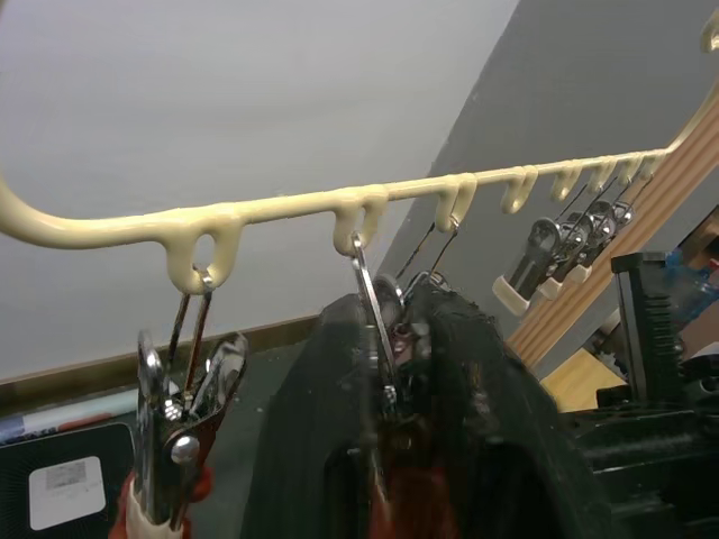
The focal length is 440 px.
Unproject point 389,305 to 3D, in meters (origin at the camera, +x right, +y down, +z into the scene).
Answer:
(0.007, 0.009, 0.097)

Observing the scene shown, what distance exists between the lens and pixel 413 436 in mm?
83

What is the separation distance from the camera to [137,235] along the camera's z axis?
80 mm

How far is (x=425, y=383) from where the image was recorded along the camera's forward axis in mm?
81

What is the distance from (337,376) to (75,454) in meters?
0.971

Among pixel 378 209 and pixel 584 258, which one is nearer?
pixel 378 209

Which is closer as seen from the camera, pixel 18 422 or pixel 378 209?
pixel 378 209

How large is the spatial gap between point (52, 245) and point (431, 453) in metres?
0.076

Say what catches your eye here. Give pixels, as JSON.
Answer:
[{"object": "small silver clips", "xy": [375, 326]}]

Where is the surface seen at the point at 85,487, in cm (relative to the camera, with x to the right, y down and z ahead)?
(-48.8, 39.9, 79.1)

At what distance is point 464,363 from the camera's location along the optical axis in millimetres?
70

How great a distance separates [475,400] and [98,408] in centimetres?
101.2

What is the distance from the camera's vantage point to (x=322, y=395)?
64 mm

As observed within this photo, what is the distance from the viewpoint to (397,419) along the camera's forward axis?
0.273 feet

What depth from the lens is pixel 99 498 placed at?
2.584ft

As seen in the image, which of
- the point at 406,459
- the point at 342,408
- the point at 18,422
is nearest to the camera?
the point at 342,408

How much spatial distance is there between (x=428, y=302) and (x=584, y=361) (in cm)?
65.5

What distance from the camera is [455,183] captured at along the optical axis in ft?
0.403
